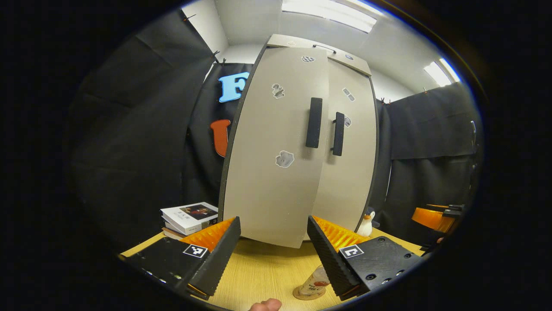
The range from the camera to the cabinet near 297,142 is 33 cm.
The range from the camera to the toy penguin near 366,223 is 57 cm.
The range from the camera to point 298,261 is 39 cm.
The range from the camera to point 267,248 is 46 cm.
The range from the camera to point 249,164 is 36 cm.
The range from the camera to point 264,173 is 35 cm.
